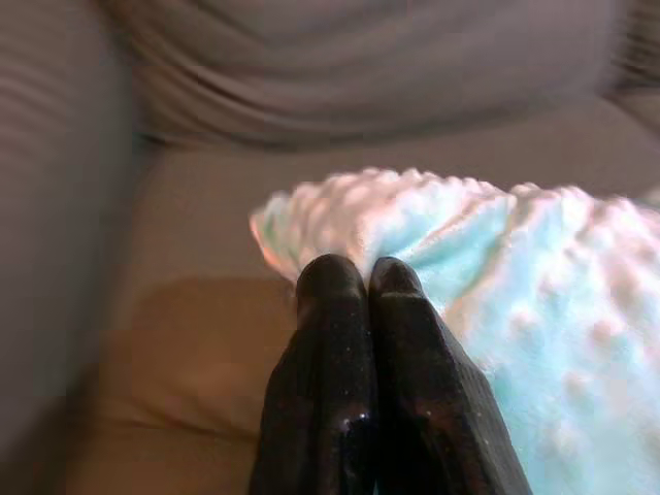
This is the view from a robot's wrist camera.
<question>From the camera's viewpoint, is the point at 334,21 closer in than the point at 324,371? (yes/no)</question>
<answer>no</answer>
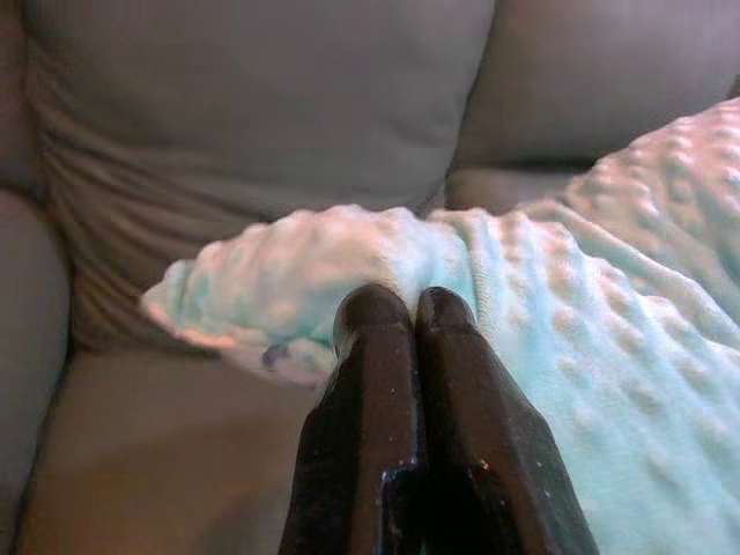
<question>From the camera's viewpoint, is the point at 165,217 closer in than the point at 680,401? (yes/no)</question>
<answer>no</answer>
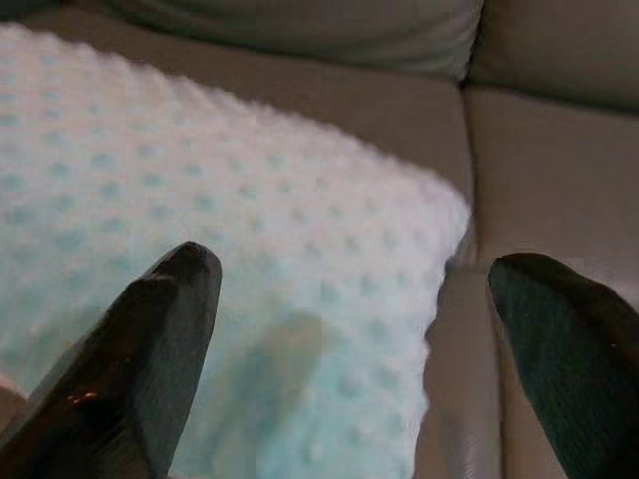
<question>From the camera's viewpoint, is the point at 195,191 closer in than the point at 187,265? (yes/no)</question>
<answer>no</answer>
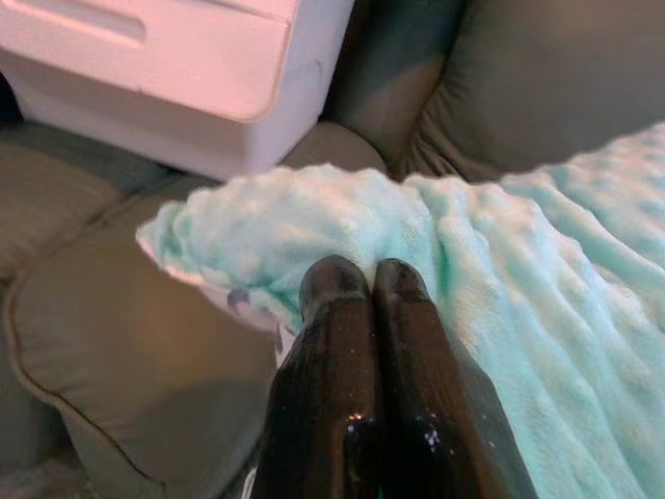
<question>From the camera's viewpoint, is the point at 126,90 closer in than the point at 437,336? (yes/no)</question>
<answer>no</answer>
